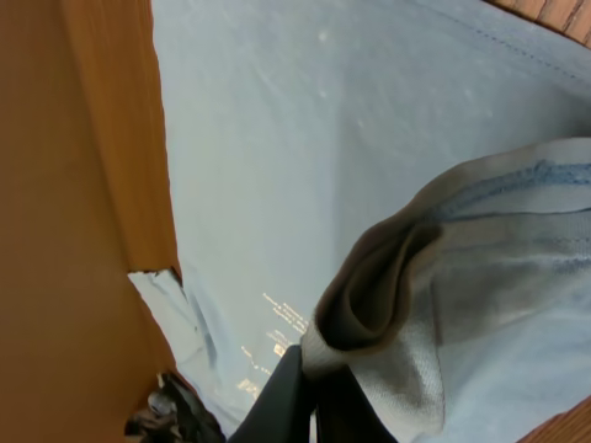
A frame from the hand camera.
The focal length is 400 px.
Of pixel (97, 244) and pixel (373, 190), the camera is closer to pixel (373, 190).
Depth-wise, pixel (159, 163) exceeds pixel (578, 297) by twenty-four centimetres.
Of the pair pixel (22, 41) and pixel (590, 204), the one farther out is pixel (22, 41).
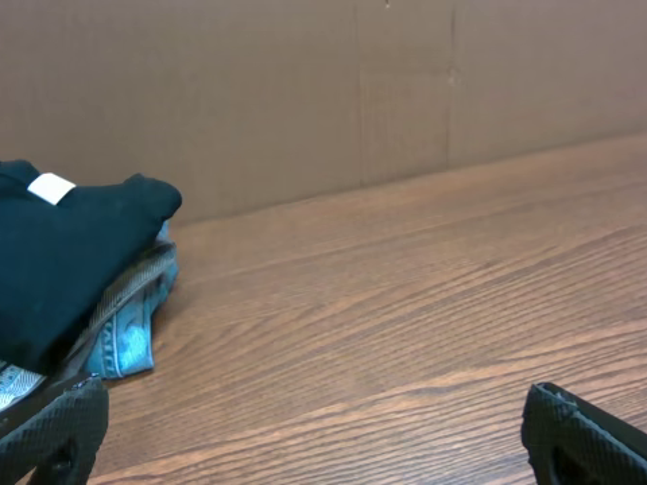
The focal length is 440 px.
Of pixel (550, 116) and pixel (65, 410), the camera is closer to pixel (65, 410).
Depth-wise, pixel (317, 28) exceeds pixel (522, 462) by twenty-eight centimetres.
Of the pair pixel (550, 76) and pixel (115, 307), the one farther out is pixel (550, 76).
